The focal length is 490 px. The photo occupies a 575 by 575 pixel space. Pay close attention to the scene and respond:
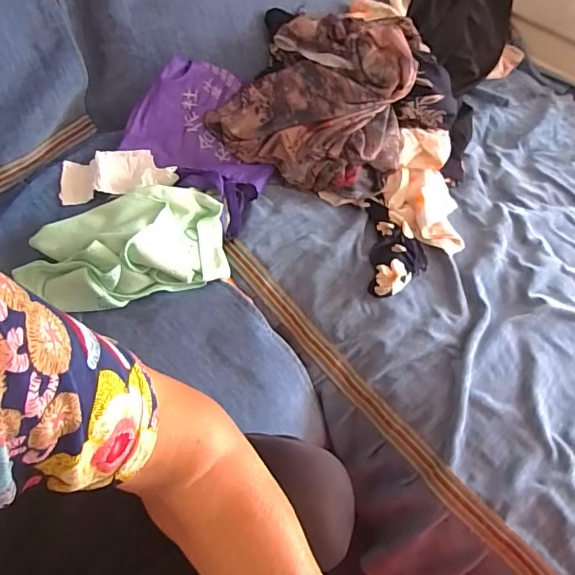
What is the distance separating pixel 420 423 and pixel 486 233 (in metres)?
0.316

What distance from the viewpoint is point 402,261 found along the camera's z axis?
630 mm

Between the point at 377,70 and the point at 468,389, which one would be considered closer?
the point at 468,389

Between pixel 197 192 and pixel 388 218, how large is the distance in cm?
26.5

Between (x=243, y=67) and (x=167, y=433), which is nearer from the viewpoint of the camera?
(x=167, y=433)

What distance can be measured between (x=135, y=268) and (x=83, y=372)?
1.034ft

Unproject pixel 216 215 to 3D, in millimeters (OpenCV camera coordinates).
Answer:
(-91, -91, 607)

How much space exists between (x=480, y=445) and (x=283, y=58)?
0.586 meters

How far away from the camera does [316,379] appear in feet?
1.877

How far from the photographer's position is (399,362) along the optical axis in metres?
0.568

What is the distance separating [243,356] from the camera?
1.769 ft

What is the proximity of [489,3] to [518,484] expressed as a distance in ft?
3.026

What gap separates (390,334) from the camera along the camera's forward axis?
587 millimetres

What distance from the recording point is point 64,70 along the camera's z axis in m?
0.633

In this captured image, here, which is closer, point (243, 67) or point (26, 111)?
point (26, 111)

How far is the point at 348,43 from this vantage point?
0.651m

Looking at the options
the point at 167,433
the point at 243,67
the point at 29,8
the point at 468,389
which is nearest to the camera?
the point at 167,433

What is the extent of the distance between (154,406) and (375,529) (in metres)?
0.395

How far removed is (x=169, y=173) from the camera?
63.9 cm

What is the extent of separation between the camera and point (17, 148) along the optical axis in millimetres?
613

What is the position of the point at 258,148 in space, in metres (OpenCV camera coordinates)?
(-0.043, -0.198, 0.690)

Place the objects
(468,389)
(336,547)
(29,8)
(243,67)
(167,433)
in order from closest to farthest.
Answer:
(167,433)
(336,547)
(468,389)
(29,8)
(243,67)

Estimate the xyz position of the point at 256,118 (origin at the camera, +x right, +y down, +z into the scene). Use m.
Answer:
(-0.046, -0.240, 0.689)
